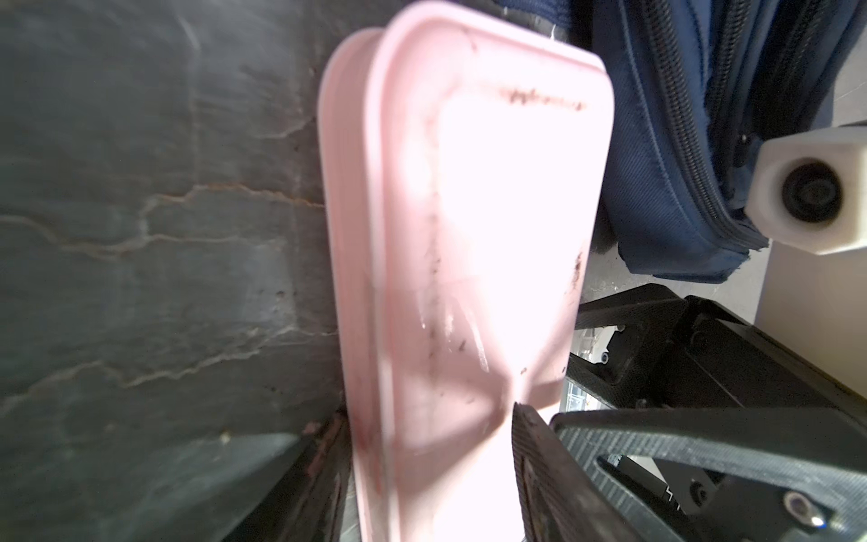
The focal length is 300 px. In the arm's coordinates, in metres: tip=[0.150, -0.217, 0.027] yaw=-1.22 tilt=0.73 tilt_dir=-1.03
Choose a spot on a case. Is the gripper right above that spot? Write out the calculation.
Case: pixel (468, 211)
Going straight down, the gripper lands at: (429, 433)
Error right in the image ≈ 0.005 m
Error up in the image ≈ 0.065 m
Image right, in the arm's axes = (cos(yaw), sin(yaw)) = (cos(-1.22), sin(-1.22)) = (0.344, -0.939)
Image up, in the arm's axes = (-sin(yaw), cos(yaw)) = (0.939, 0.344)
Move = error right × image right + error up × image up = 0.005 × (0.344, -0.939) + 0.065 × (0.939, 0.344) = (0.063, 0.018) m
Goal = tip + move = (0.150, -0.217) + (0.063, 0.018) = (0.213, -0.199) m
Length of the move = √(0.063² + 0.018²) = 0.066 m
Lined up (within 0.02 m)? 0.066 ≥ 0.02, so no
